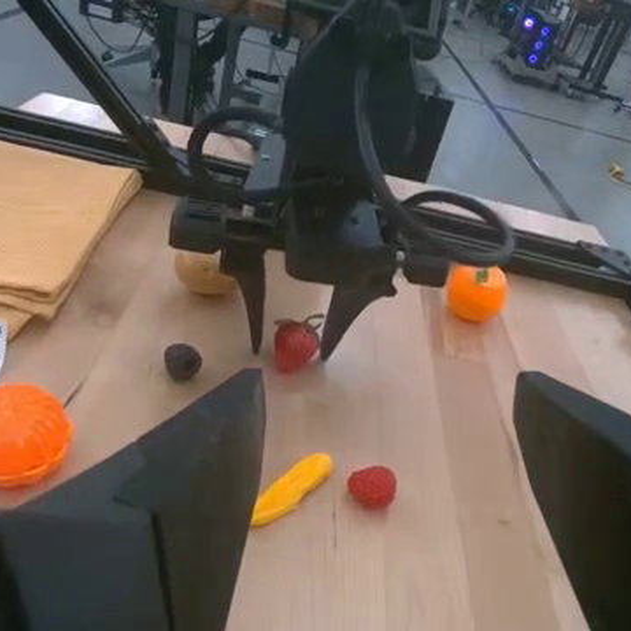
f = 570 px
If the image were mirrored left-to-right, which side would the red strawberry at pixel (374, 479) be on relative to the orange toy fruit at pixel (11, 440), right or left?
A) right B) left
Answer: B
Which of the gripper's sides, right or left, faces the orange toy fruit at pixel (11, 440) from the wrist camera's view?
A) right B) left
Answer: B
